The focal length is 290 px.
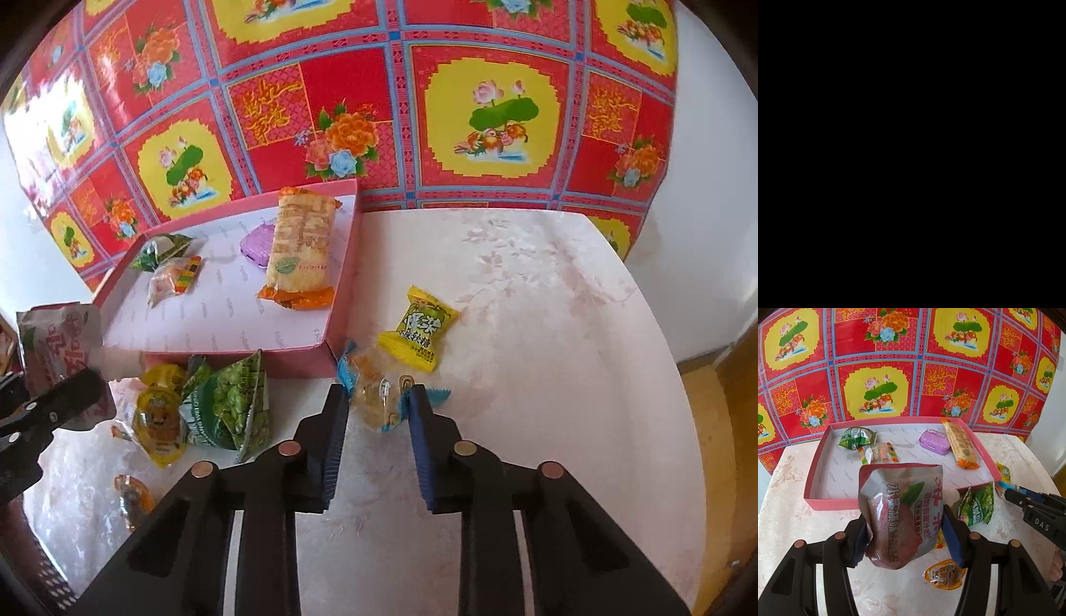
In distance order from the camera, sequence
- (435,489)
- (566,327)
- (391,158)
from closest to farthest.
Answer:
(435,489), (566,327), (391,158)

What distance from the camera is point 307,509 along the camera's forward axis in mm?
64

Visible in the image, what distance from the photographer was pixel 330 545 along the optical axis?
0.323ft

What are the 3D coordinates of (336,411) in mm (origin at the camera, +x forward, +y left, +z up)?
(100, 15, -34)

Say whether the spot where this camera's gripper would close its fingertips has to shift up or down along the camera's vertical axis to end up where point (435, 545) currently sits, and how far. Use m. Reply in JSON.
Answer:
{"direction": "down", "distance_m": 0.060}

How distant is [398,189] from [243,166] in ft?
0.479

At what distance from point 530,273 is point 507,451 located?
0.395 ft

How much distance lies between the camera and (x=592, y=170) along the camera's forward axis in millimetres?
198

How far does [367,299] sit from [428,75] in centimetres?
17.7

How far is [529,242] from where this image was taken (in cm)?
19.9

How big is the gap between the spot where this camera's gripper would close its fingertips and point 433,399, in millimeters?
25

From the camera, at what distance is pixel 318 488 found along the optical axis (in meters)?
0.067

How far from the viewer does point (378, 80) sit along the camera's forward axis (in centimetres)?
16.5

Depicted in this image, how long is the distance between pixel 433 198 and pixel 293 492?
9.97 inches

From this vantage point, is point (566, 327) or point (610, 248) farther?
point (610, 248)

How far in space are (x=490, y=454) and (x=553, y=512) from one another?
0.027 metres

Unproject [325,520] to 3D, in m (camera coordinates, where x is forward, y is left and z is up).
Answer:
(0.107, 0.024, -0.091)

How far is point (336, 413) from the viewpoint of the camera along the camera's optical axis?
0.327 feet

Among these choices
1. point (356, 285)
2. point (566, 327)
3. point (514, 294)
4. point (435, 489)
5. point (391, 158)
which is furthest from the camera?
point (391, 158)

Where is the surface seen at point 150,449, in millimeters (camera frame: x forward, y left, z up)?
(119, 136, -78)

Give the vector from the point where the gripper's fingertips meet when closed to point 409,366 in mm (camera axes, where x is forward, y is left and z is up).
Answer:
(21, -14, 11)

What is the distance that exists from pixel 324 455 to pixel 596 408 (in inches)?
5.28

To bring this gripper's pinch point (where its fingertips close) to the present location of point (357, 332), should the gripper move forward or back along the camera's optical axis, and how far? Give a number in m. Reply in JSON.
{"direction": "forward", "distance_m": 0.042}

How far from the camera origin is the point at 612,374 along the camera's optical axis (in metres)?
0.123

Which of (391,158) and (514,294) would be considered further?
(391,158)

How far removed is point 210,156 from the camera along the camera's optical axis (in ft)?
0.682
